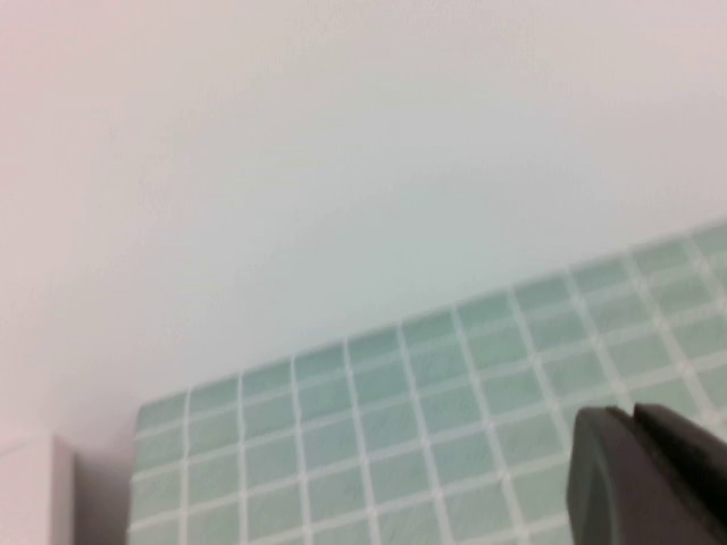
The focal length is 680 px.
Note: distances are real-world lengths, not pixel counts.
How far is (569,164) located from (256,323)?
289 mm

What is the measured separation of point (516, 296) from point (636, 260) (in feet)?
0.360

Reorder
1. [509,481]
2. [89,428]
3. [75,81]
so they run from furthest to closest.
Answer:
[89,428] > [509,481] > [75,81]

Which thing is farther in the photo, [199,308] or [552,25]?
[199,308]

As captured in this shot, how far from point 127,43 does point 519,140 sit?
0.899 ft

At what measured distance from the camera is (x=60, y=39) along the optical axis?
392mm

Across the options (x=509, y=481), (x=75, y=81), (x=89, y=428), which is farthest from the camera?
(x=89, y=428)

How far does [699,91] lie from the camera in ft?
1.650

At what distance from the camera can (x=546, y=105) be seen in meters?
0.487

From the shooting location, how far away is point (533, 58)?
0.459 meters

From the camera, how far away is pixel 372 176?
0.503 meters

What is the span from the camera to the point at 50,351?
1.870 feet

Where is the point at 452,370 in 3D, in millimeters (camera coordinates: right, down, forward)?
(79, 76, 588)

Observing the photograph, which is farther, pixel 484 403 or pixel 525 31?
pixel 484 403

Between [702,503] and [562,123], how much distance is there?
45.5 centimetres

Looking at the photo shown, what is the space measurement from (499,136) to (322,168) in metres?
0.131

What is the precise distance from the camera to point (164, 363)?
0.609 m

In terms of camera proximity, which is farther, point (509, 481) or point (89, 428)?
point (89, 428)

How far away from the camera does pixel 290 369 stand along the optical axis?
0.634 m

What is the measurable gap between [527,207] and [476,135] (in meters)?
0.092

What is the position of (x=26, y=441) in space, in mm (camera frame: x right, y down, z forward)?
(-312, 149, 648)

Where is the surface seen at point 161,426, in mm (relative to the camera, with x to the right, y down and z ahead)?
(-181, 132, 629)

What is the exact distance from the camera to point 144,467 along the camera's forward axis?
60.4 centimetres
